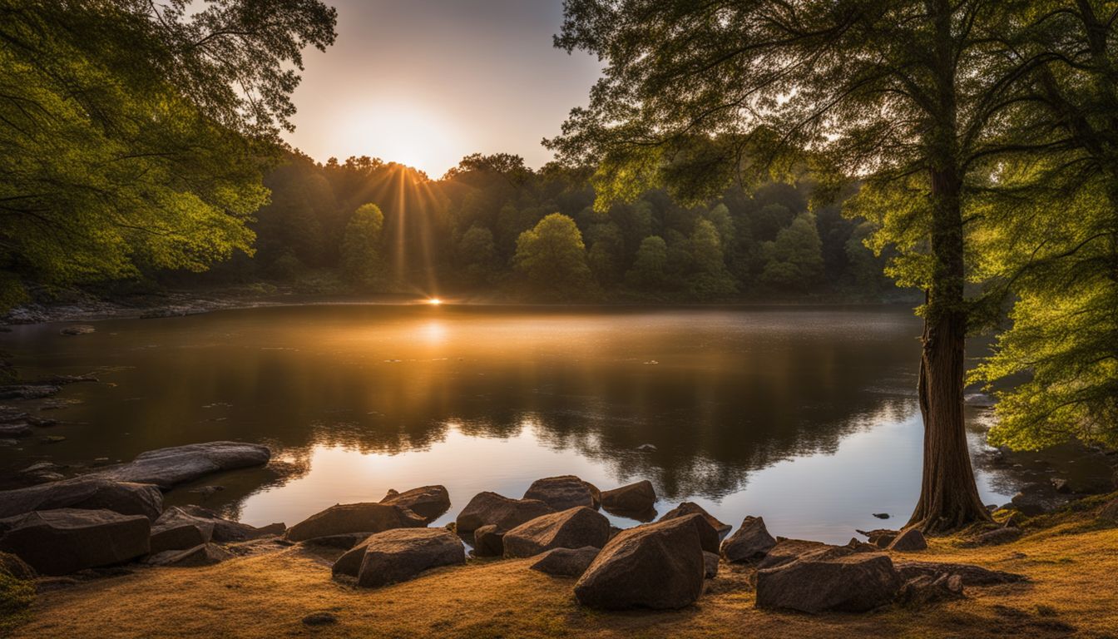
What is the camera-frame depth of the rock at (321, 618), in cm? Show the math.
Edge pixels: (302, 620), (337, 618)
Actual size across the view ≈ 31.5 cm
Apparent size = √((337 − 302)² + (620 − 618)²) = 35 px
Focal length ≈ 620 px
Depth = focal length × actual size ÷ apparent size = 620 × 31.5 ÷ 35 = 558.0 cm
